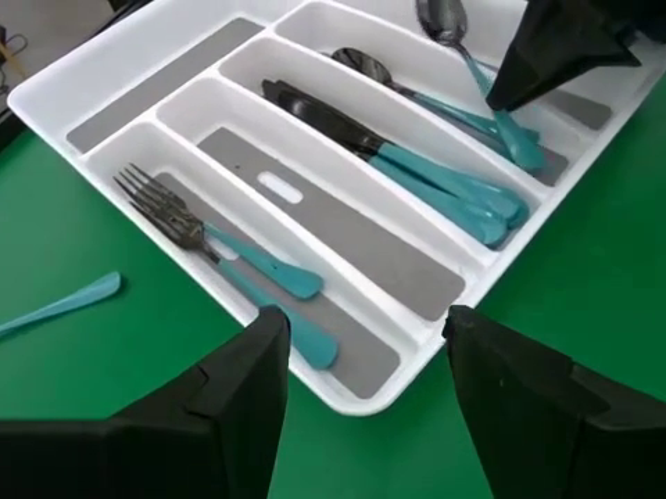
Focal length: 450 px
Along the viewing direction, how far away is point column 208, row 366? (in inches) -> 2.9 in
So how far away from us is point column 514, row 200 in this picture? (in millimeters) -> 266 mm
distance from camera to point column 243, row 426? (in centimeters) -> 7.1 cm
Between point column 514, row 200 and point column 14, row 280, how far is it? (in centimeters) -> 33.5 cm
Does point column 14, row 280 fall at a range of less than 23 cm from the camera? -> no
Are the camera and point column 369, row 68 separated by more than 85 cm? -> no
